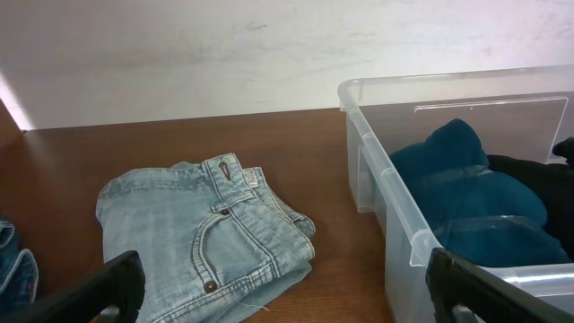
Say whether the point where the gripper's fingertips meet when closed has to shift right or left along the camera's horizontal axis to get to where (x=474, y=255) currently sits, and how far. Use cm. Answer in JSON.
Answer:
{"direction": "right", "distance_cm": 14.5}

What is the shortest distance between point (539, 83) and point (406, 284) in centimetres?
32.1

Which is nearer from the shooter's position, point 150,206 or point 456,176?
point 456,176

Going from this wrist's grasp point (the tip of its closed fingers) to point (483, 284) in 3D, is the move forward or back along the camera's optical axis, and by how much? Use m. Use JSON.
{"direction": "back", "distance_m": 0.026}

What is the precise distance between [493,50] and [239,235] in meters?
0.610

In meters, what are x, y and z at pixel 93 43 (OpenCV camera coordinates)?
(-0.363, -0.223, 0.540)

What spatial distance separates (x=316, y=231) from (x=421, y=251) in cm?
19.9

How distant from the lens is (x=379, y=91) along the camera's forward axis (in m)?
0.348

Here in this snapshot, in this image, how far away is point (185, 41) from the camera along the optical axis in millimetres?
544

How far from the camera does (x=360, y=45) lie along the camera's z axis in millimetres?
556

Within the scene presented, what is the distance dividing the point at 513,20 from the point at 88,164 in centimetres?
80.9

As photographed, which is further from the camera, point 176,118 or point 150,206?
point 176,118

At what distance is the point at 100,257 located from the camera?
32.0 centimetres

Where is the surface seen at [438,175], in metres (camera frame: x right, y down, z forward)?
(0.149, 0.013, 0.286)

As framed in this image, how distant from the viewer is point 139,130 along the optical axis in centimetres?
58.7

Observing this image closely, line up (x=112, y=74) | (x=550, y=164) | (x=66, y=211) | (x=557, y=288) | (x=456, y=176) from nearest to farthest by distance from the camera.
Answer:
(x=557, y=288)
(x=456, y=176)
(x=550, y=164)
(x=66, y=211)
(x=112, y=74)

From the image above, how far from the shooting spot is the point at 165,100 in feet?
1.970

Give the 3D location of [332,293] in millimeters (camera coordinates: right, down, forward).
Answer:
(41, 122, 269)

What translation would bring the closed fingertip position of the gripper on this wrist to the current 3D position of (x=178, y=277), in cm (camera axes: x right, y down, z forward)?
(-8.5, 5.7, 13.3)

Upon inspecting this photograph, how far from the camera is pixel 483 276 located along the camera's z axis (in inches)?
2.81

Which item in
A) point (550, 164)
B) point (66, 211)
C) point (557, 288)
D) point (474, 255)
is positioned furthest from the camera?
point (66, 211)

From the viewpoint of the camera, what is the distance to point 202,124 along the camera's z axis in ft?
1.943

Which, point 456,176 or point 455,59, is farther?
point 455,59

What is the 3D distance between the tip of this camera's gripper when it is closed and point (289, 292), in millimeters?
197

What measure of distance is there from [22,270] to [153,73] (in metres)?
0.411

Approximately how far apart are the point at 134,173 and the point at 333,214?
0.797ft

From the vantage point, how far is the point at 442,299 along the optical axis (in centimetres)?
8.7
